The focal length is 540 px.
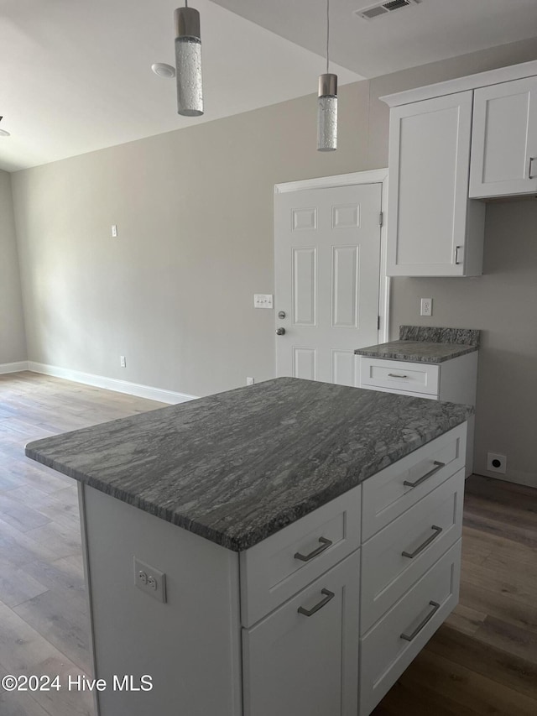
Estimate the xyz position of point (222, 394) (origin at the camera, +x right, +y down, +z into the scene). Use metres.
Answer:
(-0.18, 0.15, 2.13)

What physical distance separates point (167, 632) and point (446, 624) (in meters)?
1.37

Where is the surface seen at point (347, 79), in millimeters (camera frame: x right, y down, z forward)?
(554, -1947, 3742)

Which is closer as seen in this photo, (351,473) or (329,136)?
(351,473)

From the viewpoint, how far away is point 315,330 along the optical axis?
4.26 metres

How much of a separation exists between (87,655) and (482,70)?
3.64m

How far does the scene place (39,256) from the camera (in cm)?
721

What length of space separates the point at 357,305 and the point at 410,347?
0.72 metres

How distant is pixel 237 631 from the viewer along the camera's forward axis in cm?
107

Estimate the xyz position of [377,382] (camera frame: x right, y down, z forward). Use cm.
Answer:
(68, 15, 332)

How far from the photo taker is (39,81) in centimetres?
452

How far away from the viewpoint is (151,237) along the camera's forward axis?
5512mm

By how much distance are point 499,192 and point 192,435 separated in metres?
2.31

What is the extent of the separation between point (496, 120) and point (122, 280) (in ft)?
13.7

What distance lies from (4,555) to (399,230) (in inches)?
114

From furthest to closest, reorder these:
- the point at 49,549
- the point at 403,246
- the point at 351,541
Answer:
the point at 403,246 → the point at 49,549 → the point at 351,541

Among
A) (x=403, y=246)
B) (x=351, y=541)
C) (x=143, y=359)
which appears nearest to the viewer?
(x=351, y=541)

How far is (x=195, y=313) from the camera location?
5227 mm

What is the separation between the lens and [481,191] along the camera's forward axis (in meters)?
3.01

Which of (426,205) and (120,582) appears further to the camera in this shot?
(426,205)

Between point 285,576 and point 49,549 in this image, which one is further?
point 49,549

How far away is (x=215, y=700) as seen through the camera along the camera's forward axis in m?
1.14

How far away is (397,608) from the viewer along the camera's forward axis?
1.63 m
